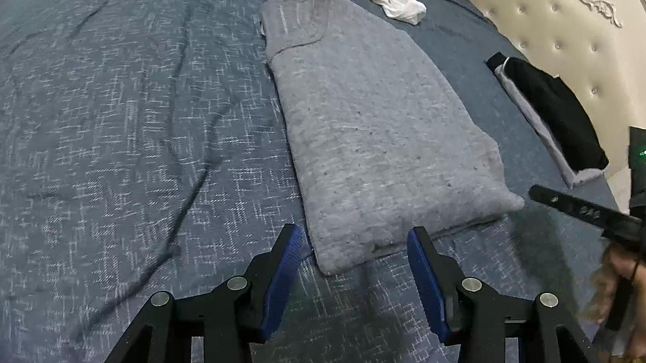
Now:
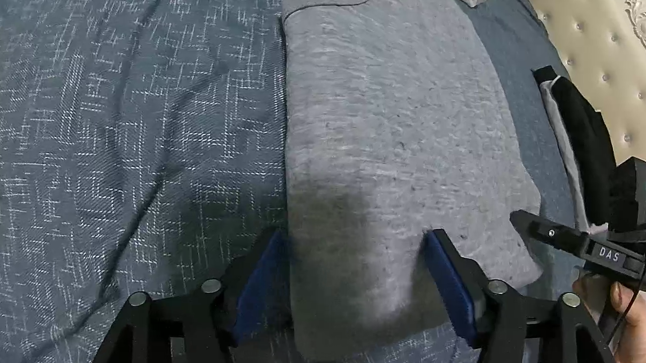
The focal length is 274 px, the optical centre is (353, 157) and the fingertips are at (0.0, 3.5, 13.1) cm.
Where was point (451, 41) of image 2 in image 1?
[390, 52]
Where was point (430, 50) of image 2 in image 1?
[374, 61]
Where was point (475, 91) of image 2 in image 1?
[416, 81]
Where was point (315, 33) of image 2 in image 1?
[291, 64]
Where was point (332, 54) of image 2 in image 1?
[304, 73]
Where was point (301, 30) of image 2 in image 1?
[282, 65]
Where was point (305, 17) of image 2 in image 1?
[282, 56]
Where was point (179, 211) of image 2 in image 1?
[222, 187]
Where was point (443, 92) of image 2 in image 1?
[390, 86]
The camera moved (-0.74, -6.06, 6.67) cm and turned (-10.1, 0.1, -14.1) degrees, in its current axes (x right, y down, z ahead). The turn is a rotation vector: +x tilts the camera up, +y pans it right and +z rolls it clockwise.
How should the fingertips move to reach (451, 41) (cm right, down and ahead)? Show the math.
Same point in image 1: (390, 52)
Lens distortion: too large to triangulate
Depth ≈ 21.5 cm
Right of the camera ≈ 8.6 cm
Down from the camera ≈ -10.2 cm
From the fingertips = (right, down, depth) - fingertips = (8.6, -10.2, 21.5) - (0.0, 3.5, 13.1) = (8.6, -13.7, 8.4) cm
Is that point where the fingertips would close? no
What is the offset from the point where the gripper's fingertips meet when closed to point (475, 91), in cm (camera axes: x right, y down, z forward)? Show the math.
Same point in image 1: (416, 81)
Lens distortion: significant, but it mostly cancels in the depth
With the camera's turn undone = (416, 81) rotated by (10.1, -0.1, 14.1) degrees = (443, 46)
Parallax in y = 46 - 91 = -45 px
Pixels from centre = 46 - 157 = -111 px
Depth = (focal length · move down - pixels from centre · move ahead) / parallax = (274 · (-6.06) - (-111) · 6.67) / (-45) = (-1660.44 - (-740.37)) / (-45) = -920.07 / (-45) = 20.4 cm
Right of the camera ≈ 9.9 cm
Down from the camera ≈ -5.4 cm
From the fingertips = (right, down, depth) - fingertips = (9.9, -5.4, 20.4) - (0.0, 3.5, 13.1) = (9.9, -8.9, 7.3) cm
Is that point where the fingertips would close? no
